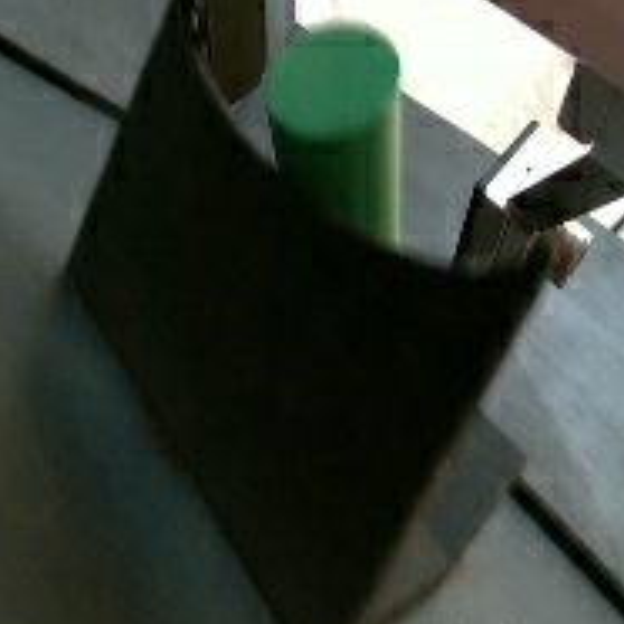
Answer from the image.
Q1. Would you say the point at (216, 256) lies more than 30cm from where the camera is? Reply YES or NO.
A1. NO

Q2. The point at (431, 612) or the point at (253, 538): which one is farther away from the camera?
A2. The point at (431, 612)

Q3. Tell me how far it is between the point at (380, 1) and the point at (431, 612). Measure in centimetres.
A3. 59.9cm

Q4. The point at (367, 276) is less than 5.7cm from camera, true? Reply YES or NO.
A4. NO

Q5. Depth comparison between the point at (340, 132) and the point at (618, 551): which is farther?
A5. The point at (618, 551)

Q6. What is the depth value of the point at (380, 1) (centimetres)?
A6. 63.4cm

